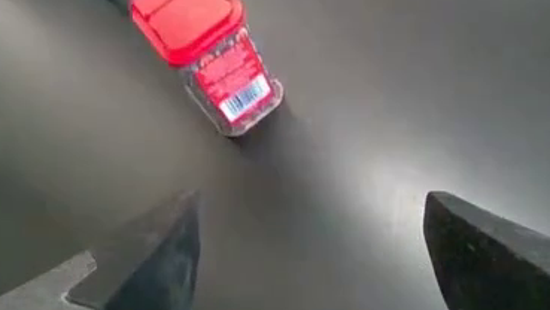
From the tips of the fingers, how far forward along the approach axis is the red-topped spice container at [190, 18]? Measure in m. 0.156 meters
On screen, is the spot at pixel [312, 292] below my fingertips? yes
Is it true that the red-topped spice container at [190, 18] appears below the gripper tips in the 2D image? no
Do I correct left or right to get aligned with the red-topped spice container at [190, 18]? left
